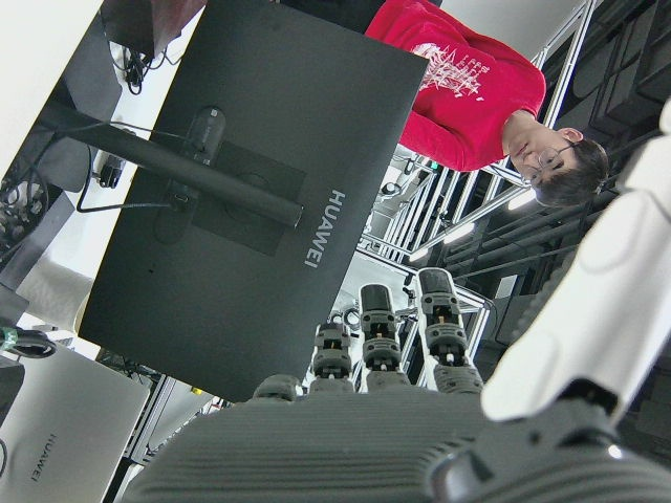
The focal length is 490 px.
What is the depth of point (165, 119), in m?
0.650
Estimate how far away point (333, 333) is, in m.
0.211
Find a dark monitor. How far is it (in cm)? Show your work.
Pixel: (213, 293)
Edge pixels: (179, 379), (320, 21)
Span in pixels = sqrt((320 - 179)^2 + (379 - 21)^2) = 385 px
Real span: about 51.8 cm
Distance from the camera = focal length * real span / span in pixels = 490 * 51.8 / 385 = 65.9 cm
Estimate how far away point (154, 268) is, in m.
0.648
